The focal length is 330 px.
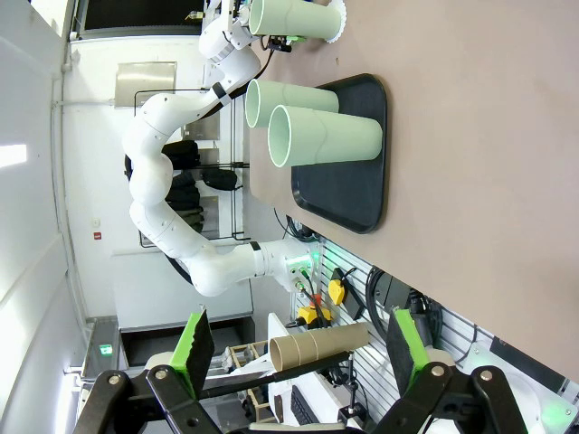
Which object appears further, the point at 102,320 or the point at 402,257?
the point at 102,320

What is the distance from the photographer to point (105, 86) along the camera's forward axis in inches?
141.93

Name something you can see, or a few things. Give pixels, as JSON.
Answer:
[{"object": "white lacy coaster", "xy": [343, 9]}]

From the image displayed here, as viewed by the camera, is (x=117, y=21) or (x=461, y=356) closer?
(x=461, y=356)

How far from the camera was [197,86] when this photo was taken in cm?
394.4

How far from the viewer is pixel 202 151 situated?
4.122 metres

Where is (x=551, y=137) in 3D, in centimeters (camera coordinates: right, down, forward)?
(24.8, -8.4, 23.1)

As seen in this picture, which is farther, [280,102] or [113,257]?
[113,257]

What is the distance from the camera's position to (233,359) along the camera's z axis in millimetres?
3416

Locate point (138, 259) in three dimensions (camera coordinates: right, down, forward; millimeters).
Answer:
(-2142, 465, 4251)

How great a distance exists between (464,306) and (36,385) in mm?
3596

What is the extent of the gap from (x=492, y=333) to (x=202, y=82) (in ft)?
14.421

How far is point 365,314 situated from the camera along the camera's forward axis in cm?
81.6

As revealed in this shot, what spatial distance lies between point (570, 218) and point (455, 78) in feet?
0.689

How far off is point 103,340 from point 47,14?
4.833 m

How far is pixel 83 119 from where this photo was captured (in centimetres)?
362.2

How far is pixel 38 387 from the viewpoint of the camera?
2.234m

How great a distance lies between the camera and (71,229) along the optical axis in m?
3.884
